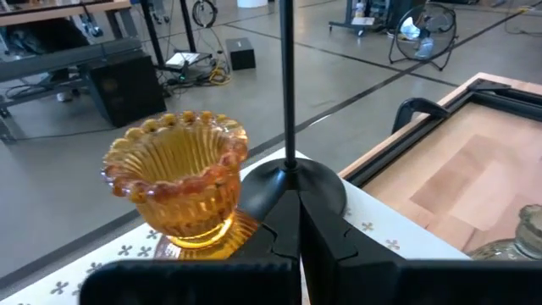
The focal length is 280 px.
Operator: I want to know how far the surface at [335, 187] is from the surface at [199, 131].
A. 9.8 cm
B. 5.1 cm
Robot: A
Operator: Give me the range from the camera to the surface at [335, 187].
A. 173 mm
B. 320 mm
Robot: A
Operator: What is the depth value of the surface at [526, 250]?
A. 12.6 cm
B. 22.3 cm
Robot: B
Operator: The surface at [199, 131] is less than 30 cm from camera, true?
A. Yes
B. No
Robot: A
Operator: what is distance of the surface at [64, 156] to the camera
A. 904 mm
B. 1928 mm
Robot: B
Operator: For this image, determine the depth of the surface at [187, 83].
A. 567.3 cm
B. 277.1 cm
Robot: B
